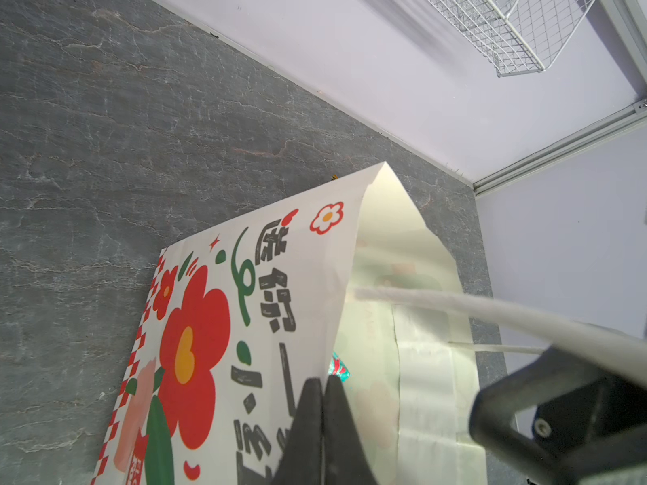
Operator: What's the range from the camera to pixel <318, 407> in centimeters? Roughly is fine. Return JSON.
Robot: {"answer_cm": 8}
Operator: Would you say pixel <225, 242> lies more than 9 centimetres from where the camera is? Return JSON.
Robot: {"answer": true}
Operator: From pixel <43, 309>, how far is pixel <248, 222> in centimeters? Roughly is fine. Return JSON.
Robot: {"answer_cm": 25}
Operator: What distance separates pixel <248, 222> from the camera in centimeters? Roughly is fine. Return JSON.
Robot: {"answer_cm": 16}
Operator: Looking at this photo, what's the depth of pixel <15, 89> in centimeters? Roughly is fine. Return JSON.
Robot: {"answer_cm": 29}
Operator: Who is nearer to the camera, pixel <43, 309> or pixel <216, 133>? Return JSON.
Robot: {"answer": "pixel <43, 309>"}
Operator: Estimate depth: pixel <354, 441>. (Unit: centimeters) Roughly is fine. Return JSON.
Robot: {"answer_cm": 7}
